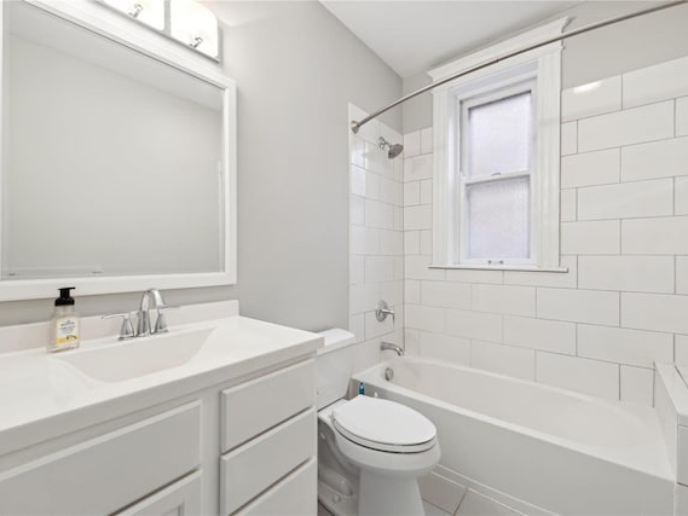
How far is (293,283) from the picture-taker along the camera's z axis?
1541 mm

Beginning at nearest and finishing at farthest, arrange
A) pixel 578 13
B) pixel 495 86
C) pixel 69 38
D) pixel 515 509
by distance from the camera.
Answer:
pixel 69 38 → pixel 515 509 → pixel 578 13 → pixel 495 86

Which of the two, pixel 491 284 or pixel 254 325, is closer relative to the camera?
pixel 254 325

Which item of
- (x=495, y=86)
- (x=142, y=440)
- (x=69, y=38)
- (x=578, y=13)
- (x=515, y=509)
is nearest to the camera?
(x=142, y=440)

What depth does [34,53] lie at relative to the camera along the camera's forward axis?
2.80 ft

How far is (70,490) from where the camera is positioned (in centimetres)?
50

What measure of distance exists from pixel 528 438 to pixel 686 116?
161cm

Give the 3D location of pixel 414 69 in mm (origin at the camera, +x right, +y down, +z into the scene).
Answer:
(507, -1365, 2264)

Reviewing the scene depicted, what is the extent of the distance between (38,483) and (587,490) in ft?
5.42

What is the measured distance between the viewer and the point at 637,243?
1532 mm

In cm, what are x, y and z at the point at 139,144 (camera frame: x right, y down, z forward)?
(-68, -38, 105)

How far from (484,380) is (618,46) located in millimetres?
1937

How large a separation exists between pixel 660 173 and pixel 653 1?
33.7 inches

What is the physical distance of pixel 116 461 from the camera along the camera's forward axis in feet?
1.77

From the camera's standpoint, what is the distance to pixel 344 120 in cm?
184

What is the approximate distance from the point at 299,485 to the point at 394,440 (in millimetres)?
436

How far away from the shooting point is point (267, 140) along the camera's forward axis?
143 centimetres

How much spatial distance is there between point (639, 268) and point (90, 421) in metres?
2.13

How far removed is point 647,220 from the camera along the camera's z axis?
1.51 metres

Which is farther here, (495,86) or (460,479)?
(495,86)

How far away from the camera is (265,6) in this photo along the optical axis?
4.62 feet

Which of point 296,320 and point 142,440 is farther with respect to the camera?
point 296,320

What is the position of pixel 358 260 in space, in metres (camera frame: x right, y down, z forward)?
(0.09, 0.01, 1.93)
